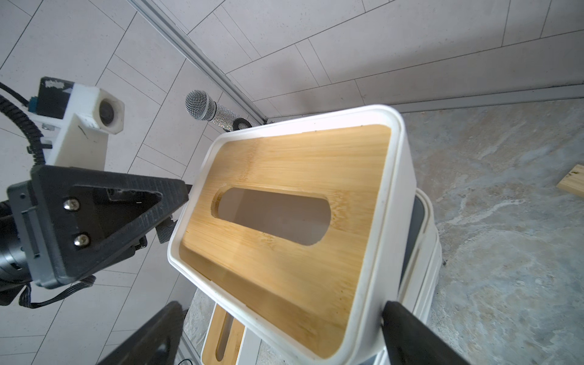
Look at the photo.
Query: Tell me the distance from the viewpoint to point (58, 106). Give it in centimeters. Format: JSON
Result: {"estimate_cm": 17.1}
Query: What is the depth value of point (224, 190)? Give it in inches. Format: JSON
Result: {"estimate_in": 7.2}
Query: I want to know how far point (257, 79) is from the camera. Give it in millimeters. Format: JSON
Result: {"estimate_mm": 612}
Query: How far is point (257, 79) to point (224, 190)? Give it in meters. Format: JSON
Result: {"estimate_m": 0.532}
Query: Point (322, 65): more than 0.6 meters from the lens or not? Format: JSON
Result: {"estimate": false}
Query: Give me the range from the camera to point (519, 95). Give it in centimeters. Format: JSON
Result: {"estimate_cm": 34.1}
